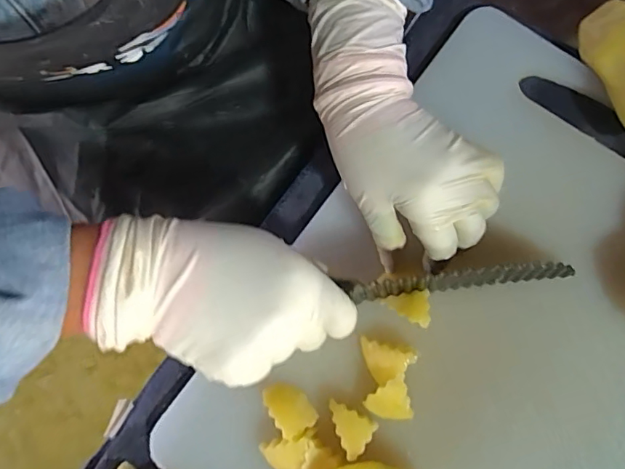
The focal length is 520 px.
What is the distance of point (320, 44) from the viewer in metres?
0.307

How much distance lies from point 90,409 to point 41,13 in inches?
34.71

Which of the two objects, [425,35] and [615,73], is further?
[425,35]

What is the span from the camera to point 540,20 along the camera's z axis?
0.373 metres

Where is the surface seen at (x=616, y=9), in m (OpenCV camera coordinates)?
(0.216, -0.160, 0.334)

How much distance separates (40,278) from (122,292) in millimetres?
34

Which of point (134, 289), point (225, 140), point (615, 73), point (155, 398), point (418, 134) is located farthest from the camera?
point (225, 140)

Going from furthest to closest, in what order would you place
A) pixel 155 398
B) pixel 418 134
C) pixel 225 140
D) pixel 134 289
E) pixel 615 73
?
1. pixel 225 140
2. pixel 155 398
3. pixel 615 73
4. pixel 418 134
5. pixel 134 289

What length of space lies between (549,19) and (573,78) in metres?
0.056

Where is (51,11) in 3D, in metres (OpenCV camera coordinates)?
(-0.112, -0.098, 0.241)

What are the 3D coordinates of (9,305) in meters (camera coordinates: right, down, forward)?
(-0.128, 0.030, 0.245)

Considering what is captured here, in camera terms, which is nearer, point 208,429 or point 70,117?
point 208,429

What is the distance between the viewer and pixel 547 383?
31.3 cm

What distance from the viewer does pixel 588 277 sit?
1.050 ft

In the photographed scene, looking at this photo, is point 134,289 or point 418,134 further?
point 418,134

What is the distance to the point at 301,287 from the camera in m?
0.271

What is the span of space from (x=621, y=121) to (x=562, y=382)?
0.179 metres

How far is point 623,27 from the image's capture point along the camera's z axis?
318 mm

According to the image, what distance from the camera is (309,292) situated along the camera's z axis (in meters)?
0.273

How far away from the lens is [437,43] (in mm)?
380

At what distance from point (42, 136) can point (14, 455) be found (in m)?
0.775

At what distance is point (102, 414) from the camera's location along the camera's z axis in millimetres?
975

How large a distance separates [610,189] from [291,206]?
22.5 centimetres
